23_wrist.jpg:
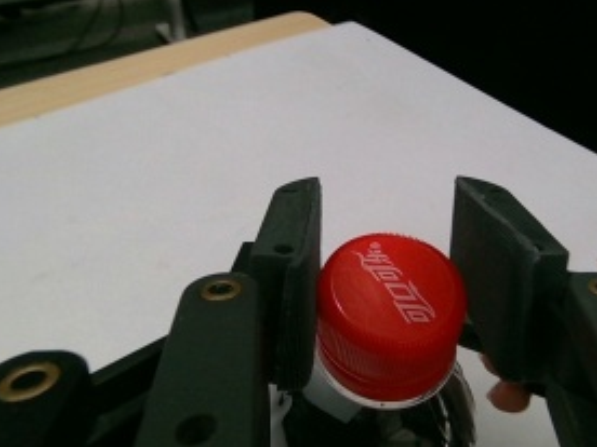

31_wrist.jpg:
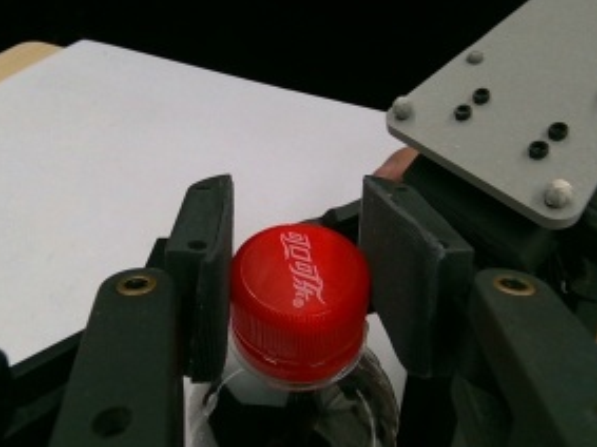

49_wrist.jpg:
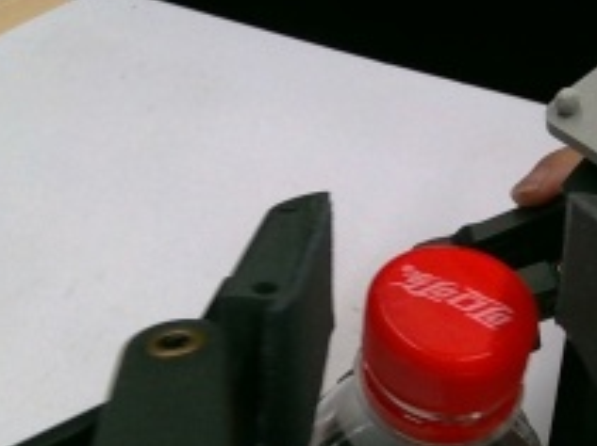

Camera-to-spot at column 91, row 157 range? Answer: About 45.2 cm.
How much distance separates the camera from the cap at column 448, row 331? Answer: About 9.5 cm.
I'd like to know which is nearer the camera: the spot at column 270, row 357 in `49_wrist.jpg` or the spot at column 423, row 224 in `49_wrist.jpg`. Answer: The spot at column 270, row 357 in `49_wrist.jpg`.
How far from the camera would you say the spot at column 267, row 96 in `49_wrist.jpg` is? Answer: I'd estimate 51.5 cm.
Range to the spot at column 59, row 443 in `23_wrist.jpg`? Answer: The spot at column 59, row 443 in `23_wrist.jpg` sits about 5.7 cm away.
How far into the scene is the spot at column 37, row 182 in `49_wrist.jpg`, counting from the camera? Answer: I'd say 43.3 cm.
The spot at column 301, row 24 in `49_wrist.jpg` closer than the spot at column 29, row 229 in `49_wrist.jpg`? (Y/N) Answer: N
